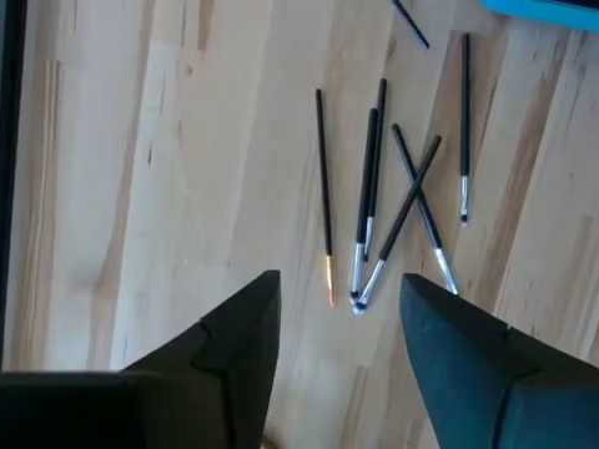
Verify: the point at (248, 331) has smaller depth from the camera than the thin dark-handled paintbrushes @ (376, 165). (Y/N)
Y.

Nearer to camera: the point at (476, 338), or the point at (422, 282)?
Looks like the point at (476, 338).

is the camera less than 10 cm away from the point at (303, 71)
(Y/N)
N.

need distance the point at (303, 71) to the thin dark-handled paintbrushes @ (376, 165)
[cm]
About 9.0 cm, straight-line.

